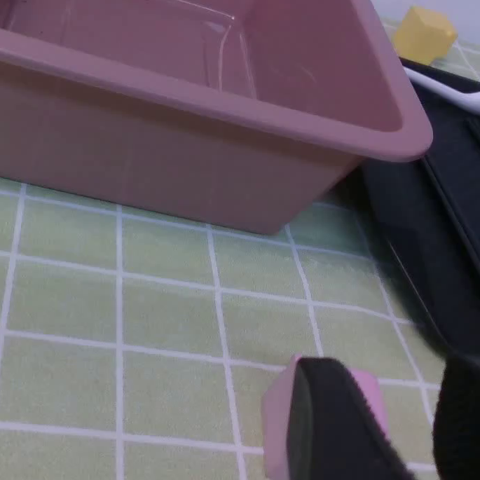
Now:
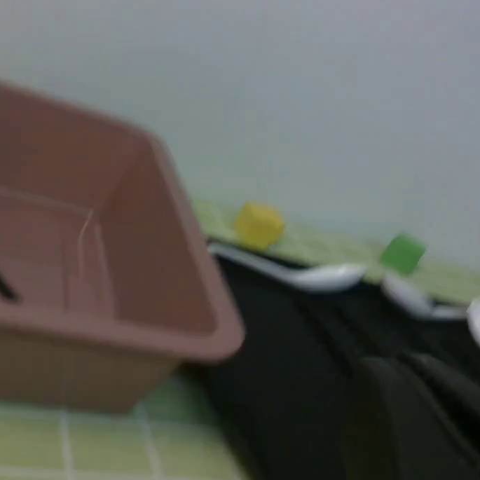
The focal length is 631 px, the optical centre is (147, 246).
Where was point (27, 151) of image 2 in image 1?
out of view
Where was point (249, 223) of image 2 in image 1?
[413, 34]
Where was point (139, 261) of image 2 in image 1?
[294, 64]
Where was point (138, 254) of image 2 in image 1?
[293, 56]
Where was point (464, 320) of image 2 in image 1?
out of view
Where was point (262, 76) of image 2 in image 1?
out of view
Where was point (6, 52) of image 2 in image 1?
out of view
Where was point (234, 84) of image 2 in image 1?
out of view
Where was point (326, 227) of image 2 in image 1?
out of view
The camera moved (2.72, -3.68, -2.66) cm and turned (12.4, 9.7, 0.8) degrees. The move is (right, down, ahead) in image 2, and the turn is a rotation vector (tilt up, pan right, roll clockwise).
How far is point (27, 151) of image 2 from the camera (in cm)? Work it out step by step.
Match in image 1: out of view, so can't triangulate
Depth ≈ 53.1 cm
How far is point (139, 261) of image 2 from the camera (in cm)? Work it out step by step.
Match in image 1: (294, 64)
Lens distortion: small
Without the rotation = (294, 64) rotated by (-12.4, -9.7, -0.8) degrees = (179, 207)
Parallax in y = 207 - 261 = -54 px
Pixels from centre = 207 - 246 = -39 px
Depth = (focal length * move down - pixels from centre * move ahead) / parallax = (631 * (-3.68) - (-39) * (-2.66)) / (-54) = (-2322.08 - 103.74) / (-54) = -2425.82 / (-54) = 44.9 cm
